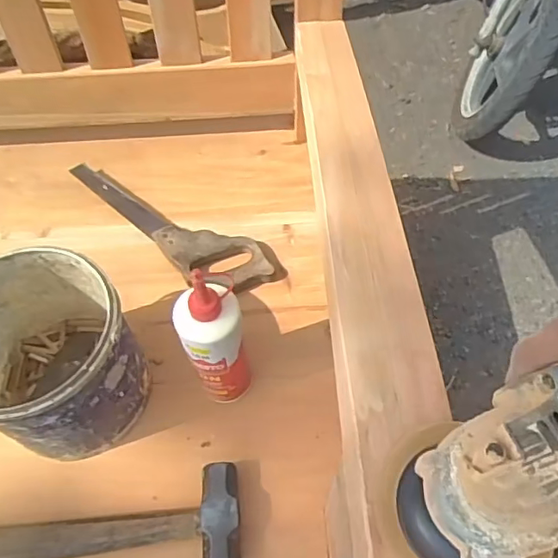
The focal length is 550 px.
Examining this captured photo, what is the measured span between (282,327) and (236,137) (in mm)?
371

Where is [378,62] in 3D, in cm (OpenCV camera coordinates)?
(35.4, -77.2, 195.0)

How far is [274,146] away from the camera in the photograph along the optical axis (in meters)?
0.906

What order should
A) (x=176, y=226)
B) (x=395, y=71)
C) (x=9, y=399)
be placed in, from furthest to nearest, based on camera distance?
(x=395, y=71) → (x=176, y=226) → (x=9, y=399)

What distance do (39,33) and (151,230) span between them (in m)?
0.311

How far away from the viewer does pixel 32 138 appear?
94.9cm

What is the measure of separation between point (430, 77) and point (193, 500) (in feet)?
5.523

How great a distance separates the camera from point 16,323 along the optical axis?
2.184 ft

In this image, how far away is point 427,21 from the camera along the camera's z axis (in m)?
2.088

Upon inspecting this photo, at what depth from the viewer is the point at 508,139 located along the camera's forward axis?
1685 millimetres

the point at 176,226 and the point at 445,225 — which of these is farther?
the point at 445,225

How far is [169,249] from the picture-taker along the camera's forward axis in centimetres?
77.5

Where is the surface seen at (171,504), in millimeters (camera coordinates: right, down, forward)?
(-121, 255, 620)

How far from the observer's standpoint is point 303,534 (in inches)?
23.38

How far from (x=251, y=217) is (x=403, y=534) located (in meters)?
0.599

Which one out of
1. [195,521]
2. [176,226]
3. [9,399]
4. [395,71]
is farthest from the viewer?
[395,71]

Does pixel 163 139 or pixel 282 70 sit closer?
pixel 282 70

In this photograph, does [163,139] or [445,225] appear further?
[445,225]

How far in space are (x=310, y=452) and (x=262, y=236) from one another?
0.320 m

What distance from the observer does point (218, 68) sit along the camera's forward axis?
82.3cm

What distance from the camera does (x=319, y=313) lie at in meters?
0.741

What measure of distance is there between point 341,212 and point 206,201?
439 millimetres

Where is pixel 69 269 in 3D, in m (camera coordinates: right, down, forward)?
(-0.235, -0.011, 0.612)
